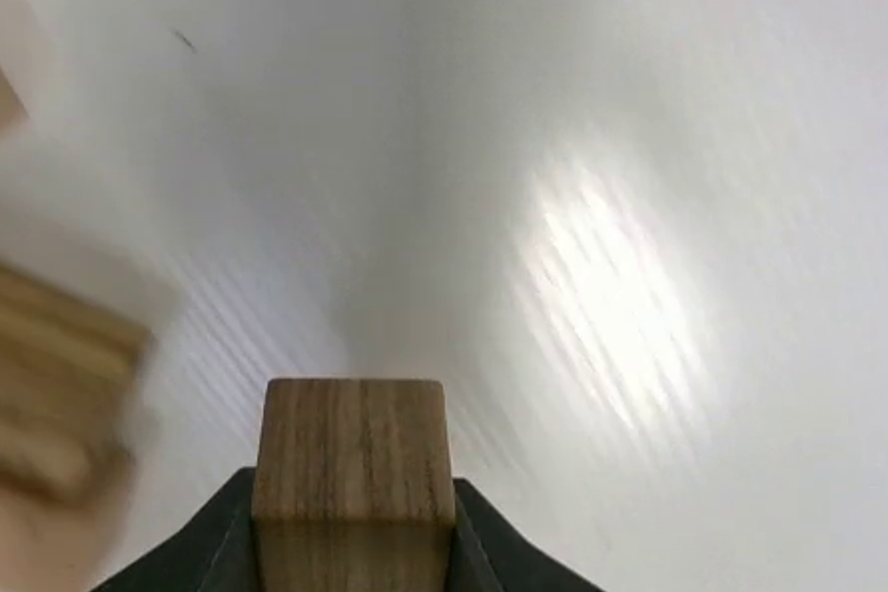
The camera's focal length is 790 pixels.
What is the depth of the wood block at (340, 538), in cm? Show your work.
Physical size ~ 2.8 cm
Opposite edges: (256, 538), (449, 538)
Size in pixels = 449 - 256 = 193 px
Distance = focal length * physical size / size in pixels = 790 * 2.8 / 193 = 11.5 cm
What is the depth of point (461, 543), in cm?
10.9
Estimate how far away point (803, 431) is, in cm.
17.9
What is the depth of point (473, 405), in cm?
18.4
